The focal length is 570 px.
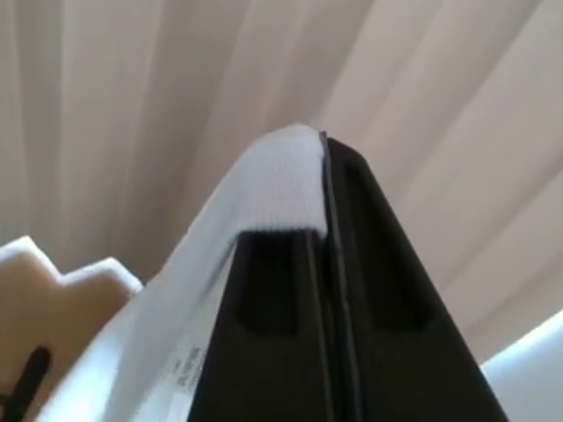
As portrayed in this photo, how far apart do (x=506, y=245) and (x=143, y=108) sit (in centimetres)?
69.7

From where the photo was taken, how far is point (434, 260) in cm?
112.0

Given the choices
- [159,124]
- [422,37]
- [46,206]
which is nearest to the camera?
[422,37]

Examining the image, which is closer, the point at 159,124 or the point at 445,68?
the point at 445,68

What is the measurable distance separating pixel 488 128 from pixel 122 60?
22.28 inches

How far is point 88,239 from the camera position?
4.103ft

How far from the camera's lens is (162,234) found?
118.6 cm

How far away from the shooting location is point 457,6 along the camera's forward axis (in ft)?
2.284

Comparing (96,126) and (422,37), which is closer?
(422,37)

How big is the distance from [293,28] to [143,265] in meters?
0.752

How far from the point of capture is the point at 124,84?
90.6 centimetres

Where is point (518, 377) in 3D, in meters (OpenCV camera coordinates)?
(0.515, 0.360, 1.254)

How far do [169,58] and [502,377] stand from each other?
1.014m

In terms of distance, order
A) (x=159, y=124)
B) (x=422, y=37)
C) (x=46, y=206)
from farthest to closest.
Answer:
(x=46, y=206) → (x=159, y=124) → (x=422, y=37)

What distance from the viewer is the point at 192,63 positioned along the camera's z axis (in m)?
0.835

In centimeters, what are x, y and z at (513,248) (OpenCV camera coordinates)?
(43.1, 6.9, 106.2)

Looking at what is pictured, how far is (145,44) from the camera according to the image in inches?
32.78

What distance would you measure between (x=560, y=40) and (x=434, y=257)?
50.5 cm

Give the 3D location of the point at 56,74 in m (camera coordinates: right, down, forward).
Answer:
(-0.351, -0.214, 0.866)

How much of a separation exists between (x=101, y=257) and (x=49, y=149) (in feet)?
1.302

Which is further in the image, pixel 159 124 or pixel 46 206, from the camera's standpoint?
pixel 46 206

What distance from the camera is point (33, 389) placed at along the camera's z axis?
1.159 m

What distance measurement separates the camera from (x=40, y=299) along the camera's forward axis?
129.2 cm
